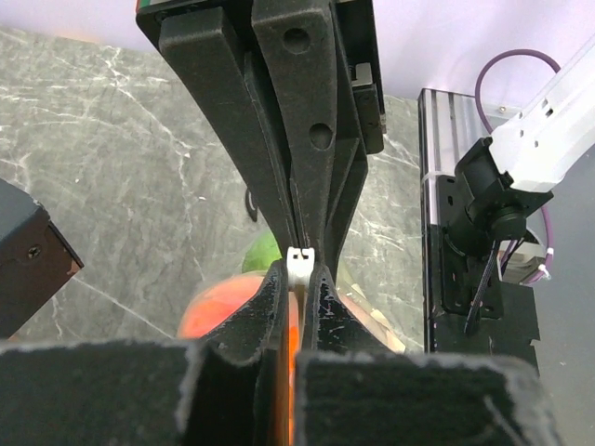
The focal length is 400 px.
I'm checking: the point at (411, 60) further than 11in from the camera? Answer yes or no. yes
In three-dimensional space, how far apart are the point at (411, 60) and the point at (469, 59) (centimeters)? It's about 9.0cm.
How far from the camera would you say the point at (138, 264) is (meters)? Maybe 0.451m.
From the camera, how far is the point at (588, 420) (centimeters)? About 38.7cm from the camera.
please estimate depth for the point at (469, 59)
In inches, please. I'd say 23.9in.
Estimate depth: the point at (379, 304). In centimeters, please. It's about 44.5cm away.
